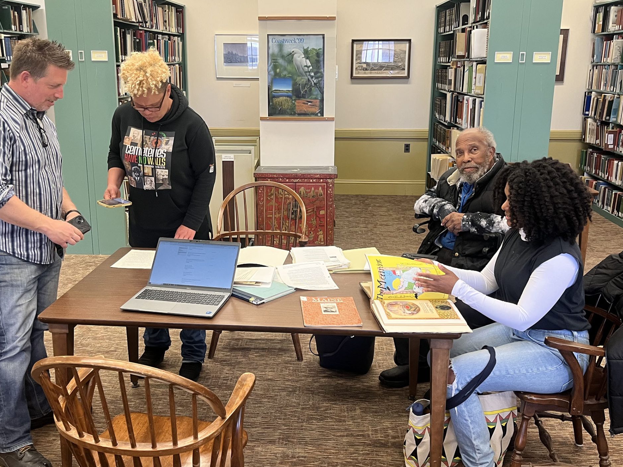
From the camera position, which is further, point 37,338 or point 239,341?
point 239,341

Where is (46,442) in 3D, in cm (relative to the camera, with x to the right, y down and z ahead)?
(-108, 85, 253)

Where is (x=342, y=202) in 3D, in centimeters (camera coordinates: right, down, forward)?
(36, -37, 753)

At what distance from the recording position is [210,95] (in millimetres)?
7676

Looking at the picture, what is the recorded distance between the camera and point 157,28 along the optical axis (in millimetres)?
6733

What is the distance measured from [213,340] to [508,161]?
10.1ft

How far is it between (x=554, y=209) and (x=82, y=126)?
12.8 feet

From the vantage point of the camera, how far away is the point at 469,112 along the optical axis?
5.82m

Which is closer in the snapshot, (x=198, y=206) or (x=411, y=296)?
(x=411, y=296)

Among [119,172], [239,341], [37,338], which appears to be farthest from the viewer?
[239,341]

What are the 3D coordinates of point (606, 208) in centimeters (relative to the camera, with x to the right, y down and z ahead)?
(315, -27, 685)

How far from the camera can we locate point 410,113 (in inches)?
304

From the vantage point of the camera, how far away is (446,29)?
7.04 m

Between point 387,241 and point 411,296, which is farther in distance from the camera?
point 387,241

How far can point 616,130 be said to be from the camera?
668 centimetres

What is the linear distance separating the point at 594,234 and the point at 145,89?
4.90 meters

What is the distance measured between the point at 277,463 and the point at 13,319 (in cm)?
113

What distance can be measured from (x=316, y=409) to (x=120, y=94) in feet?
13.0

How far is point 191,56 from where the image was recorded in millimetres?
7599

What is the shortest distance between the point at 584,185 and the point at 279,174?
3.08 m

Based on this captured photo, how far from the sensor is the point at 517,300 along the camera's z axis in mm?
2246

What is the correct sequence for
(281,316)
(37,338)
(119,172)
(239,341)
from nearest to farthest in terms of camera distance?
(281,316)
(37,338)
(119,172)
(239,341)

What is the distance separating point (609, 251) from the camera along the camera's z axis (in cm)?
551
